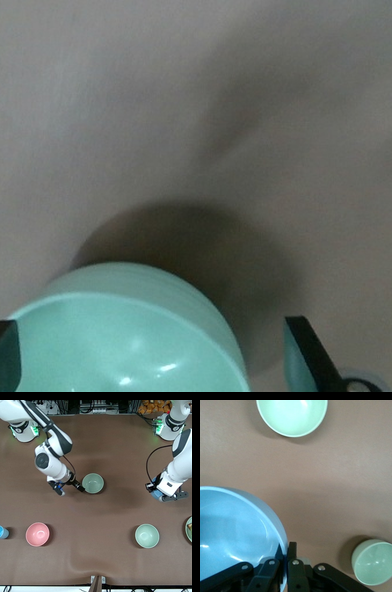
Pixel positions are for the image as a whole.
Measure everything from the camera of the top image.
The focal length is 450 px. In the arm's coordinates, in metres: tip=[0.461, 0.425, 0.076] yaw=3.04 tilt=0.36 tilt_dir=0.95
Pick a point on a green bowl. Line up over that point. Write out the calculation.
Green bowl: at (126, 361)
Where the gripper would land: (187, 212)
Error right in the picture ≈ -0.034 m
Error up in the picture ≈ -0.094 m
Picture right, in the arm's axes = (cos(yaw), sin(yaw)) = (cos(3.04), sin(3.04)) = (-0.995, 0.101)
Picture up, in the arm's axes = (-sin(yaw), cos(yaw)) = (-0.101, -0.995)
Move = error right · picture right + error up · picture up = -0.034 · (-0.995, 0.101) + (-0.094) · (-0.101, -0.995) = (0.043, 0.090) m
New position = tip + move = (0.461, 0.425) + (0.043, 0.090) = (0.504, 0.515) m
Length of the move = √(0.043² + 0.090²) = 0.100 m
Lined up already (within 0.02 m)? 0.100 ≥ 0.02, so no
